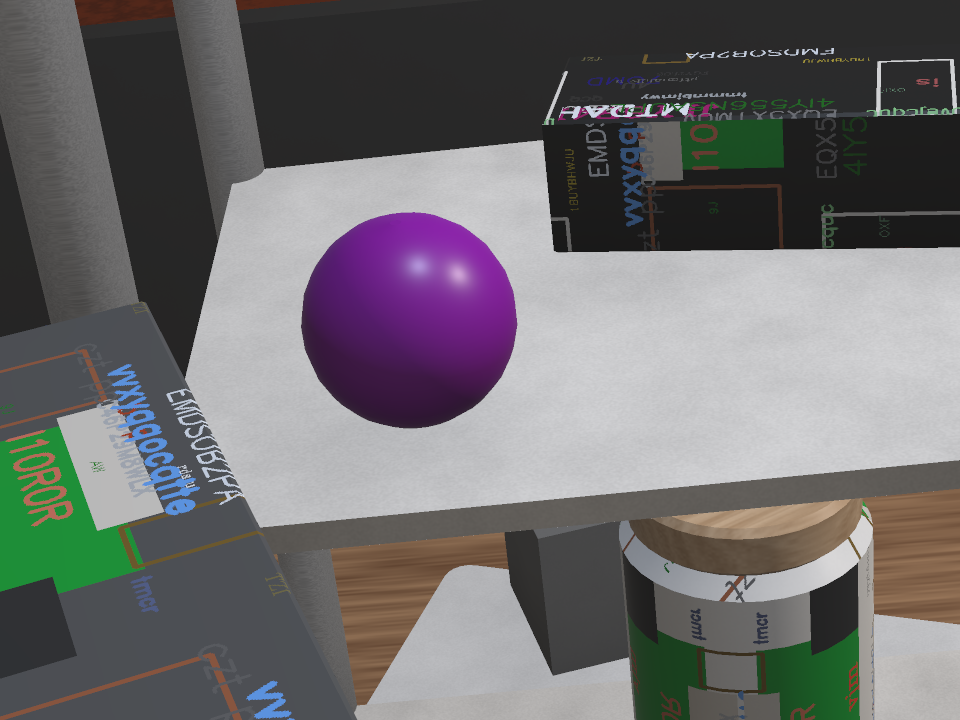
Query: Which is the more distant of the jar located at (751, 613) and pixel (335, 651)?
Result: pixel (335, 651)
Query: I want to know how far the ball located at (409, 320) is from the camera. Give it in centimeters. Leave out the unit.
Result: 39.6
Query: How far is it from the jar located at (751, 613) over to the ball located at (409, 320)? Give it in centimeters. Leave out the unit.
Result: 15.9
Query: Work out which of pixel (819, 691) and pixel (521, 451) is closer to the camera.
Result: pixel (521, 451)
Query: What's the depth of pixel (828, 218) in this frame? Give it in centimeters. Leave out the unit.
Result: 47.5
